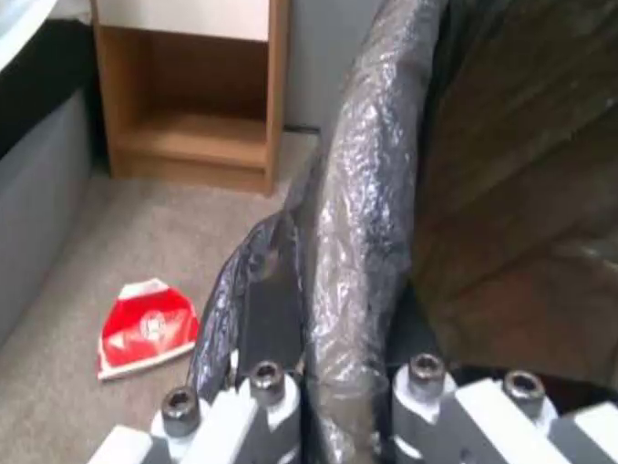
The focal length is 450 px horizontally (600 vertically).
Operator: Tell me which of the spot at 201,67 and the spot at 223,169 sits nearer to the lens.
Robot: The spot at 223,169.
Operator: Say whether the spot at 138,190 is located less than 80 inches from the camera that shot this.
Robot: Yes.
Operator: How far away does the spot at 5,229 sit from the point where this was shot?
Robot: 24.3 inches.
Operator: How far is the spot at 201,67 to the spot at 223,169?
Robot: 12.4 inches.
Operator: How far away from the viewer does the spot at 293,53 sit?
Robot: 49.2 inches.
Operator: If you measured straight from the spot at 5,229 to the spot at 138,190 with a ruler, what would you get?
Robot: 15.9 inches.
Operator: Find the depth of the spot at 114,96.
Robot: 39.6 inches.
